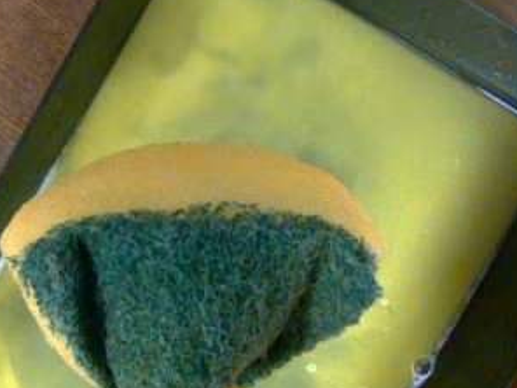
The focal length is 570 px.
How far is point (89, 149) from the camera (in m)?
0.229
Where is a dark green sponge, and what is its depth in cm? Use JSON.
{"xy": [189, 294], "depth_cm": 7.3}
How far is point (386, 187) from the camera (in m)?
0.232
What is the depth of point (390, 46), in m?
0.230
